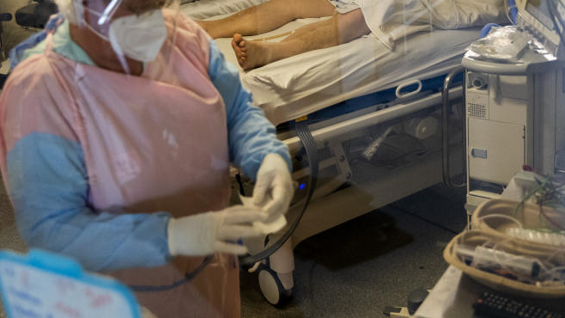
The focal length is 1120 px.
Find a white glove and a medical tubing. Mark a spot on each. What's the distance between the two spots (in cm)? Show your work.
White glove: pixel (215, 231), depth ≈ 233.0 cm
Medical tubing: pixel (310, 192), depth ≈ 304.9 cm
Difference in the image plane ≈ 19.5 cm
Depth difference = 304.9 - 233.0 = 71.9 cm
Straight-line distance = √(difference in the image plane² + depth difference²) = √(19.5² + 71.9²) = 74.5 cm
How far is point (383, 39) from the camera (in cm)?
350.6
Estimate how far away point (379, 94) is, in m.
3.464
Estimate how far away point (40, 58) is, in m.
2.244
